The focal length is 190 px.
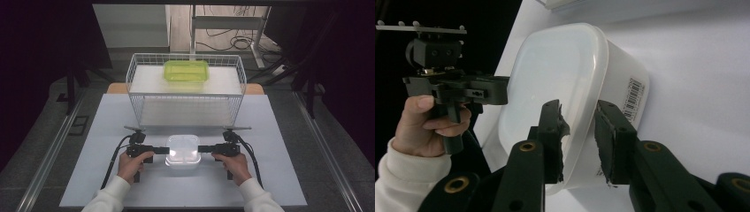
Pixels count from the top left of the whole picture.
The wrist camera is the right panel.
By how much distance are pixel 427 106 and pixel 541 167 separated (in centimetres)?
20.0

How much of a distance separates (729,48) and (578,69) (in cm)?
9.4

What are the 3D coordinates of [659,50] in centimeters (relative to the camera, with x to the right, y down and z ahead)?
(7.6, -4.4, 15.0)

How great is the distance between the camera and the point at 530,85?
0.17 metres

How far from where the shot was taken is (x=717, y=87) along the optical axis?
0.11 m

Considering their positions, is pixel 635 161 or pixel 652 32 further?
pixel 652 32

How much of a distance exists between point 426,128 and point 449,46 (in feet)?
0.34

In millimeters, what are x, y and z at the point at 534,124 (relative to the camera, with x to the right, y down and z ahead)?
(-20, 13, 139)

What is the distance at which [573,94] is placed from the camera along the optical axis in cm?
9.6

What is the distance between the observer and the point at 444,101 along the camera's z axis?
0.652ft

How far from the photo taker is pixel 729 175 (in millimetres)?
55

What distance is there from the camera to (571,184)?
0.12 m

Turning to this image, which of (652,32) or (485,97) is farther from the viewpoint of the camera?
(485,97)

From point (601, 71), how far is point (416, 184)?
0.976ft

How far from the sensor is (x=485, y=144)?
414 mm

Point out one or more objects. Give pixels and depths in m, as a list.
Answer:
- white lidded container (552,80): 0.124 m

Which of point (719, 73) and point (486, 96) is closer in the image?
point (719, 73)

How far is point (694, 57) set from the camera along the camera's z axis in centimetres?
12.8
